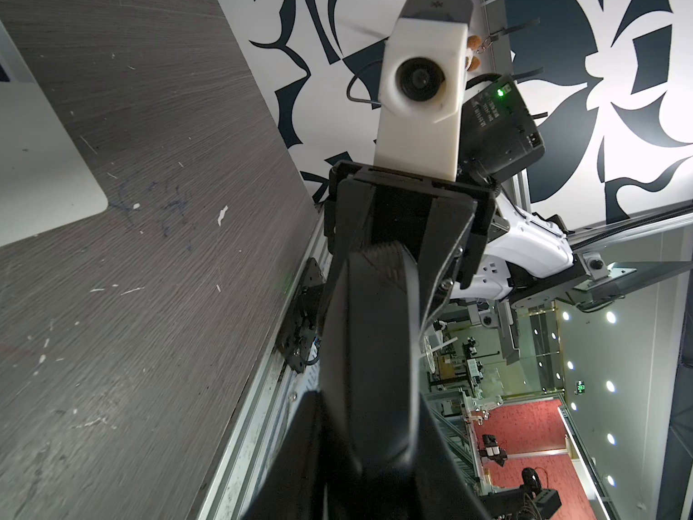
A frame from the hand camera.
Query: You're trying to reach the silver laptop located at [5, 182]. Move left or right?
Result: left
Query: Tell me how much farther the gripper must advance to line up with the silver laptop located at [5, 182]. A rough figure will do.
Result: 0.12 meters
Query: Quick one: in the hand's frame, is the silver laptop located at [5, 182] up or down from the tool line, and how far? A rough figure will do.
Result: 0.03 meters up
